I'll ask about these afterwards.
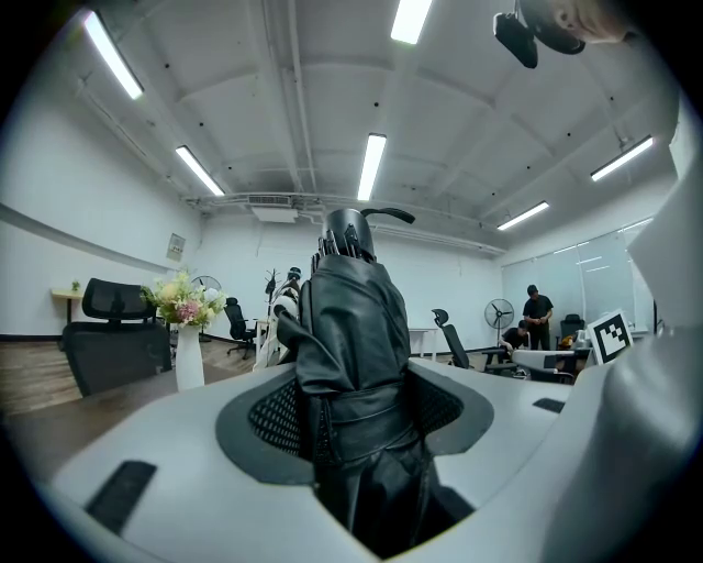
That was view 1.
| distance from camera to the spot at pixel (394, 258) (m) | 3.57 |
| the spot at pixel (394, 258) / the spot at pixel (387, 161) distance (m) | 1.96 |
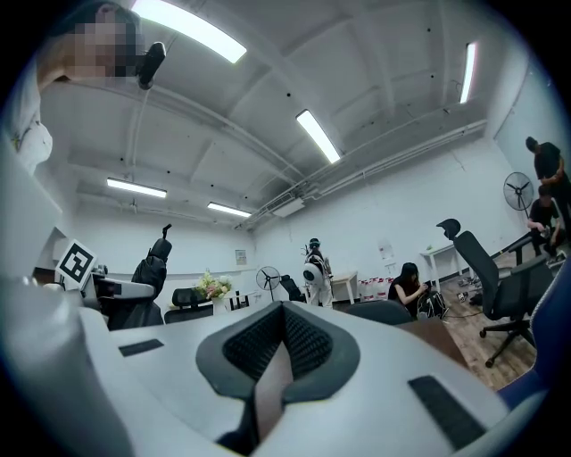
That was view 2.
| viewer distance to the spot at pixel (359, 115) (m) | 2.00 |
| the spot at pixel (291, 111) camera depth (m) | 1.84 |
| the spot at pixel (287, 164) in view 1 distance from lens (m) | 2.25 |
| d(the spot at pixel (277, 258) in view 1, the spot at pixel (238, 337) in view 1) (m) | 1.71 |
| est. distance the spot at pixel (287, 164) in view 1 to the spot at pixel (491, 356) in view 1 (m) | 3.71 |
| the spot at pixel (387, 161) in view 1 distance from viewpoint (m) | 2.48 |
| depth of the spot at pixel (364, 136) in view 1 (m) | 2.01 |
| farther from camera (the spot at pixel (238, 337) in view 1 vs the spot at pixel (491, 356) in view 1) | spot at pixel (238, 337) in view 1 |
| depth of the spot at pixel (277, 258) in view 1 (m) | 3.32 |
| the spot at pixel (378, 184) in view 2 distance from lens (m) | 2.64 |
